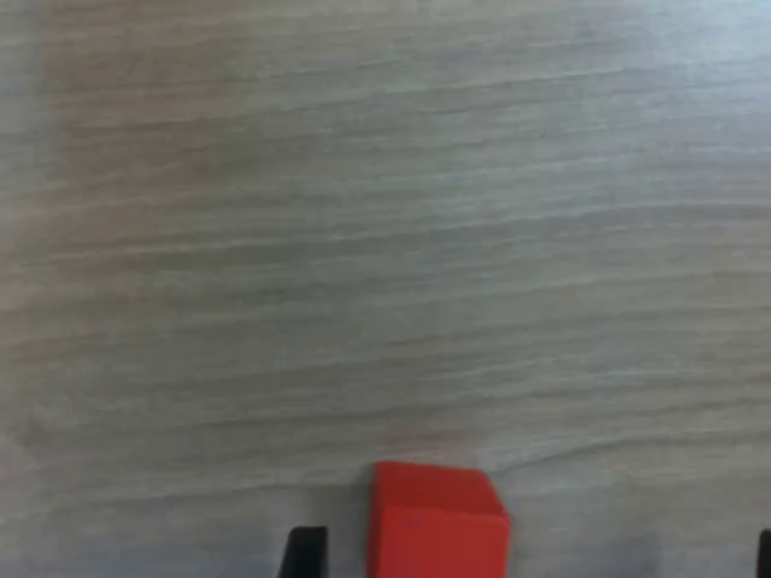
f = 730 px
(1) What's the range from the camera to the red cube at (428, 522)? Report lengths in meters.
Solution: 0.145
